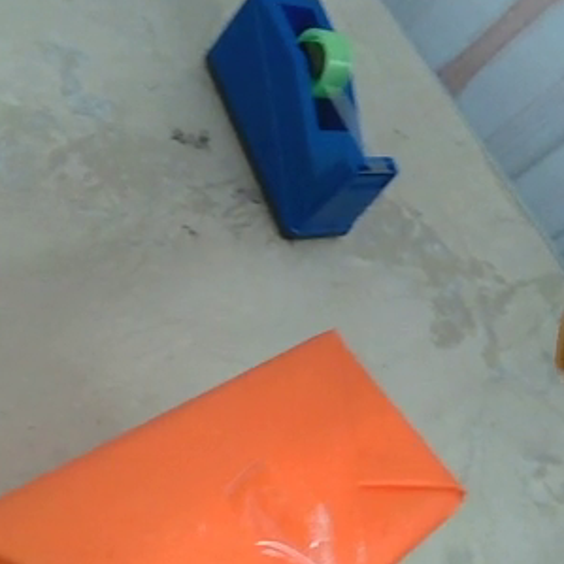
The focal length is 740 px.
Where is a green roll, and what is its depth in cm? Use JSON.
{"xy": [329, 51], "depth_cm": 45.5}
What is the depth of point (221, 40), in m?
0.495
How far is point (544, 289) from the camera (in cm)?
62.2
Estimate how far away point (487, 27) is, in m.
0.708
